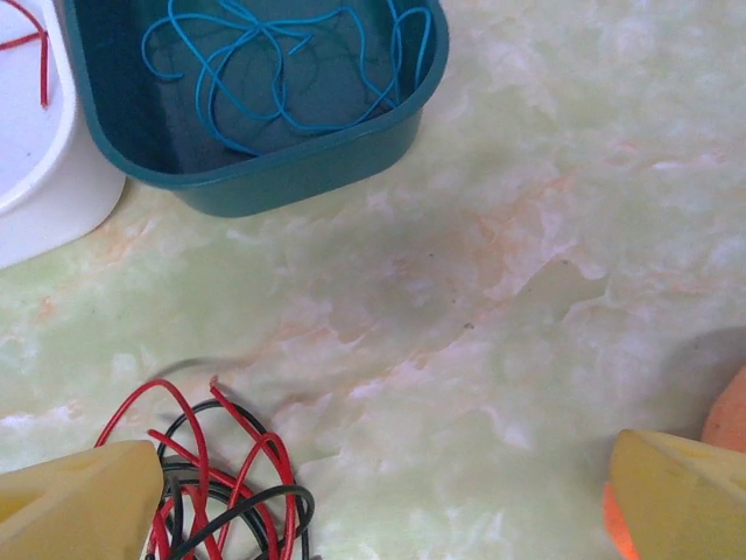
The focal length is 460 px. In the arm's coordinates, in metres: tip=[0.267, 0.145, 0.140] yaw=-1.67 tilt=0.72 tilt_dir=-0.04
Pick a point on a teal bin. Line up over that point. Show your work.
Teal bin: at (146, 127)
Spot straight below the gripper: (400, 433)
Gap right in the image ~ -0.129 m
Gap up in the image ~ 0.158 m
Image right, in the arm's axes = (cos(yaw), sin(yaw)) = (cos(-1.67), sin(-1.67)) = (-0.099, -0.995)
Image up, in the arm's axes = (-sin(yaw), cos(yaw)) = (0.995, -0.099)
Move = gap right * image right + gap up * image up = -0.129 * (-0.099, -0.995) + 0.158 * (0.995, -0.099) = (0.170, 0.113) m
Goal = tip + move = (0.267, 0.145) + (0.170, 0.113) = (0.437, 0.258) m
Length of the move = sqrt(0.170**2 + 0.113**2) = 0.204 m
Lined up before the move (within 0.02 m)? 0.204 >= 0.02, so no
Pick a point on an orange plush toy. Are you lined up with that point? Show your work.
Orange plush toy: at (724, 431)
Spot straight below the gripper: (400, 433)
Gap right in the image ~ 0.133 m
Gap up in the image ~ -0.001 m
Image right, in the arm's axes = (cos(yaw), sin(yaw)) = (cos(-1.67), sin(-1.67)) = (-0.099, -0.995)
Image up, in the arm's axes = (-sin(yaw), cos(yaw)) = (0.995, -0.099)
Move = gap right * image right + gap up * image up = 0.133 * (-0.099, -0.995) + (-0.001) * (0.995, -0.099) = (-0.014, -0.132) m
Goal = tip + move = (0.267, 0.145) + (-0.014, -0.132) = (0.253, 0.013) m
Length of the move = sqrt((-0.014)**2 + (-0.132)**2) = 0.133 m
Lined up (within 0.02 m)? 0.133 >= 0.02, so no
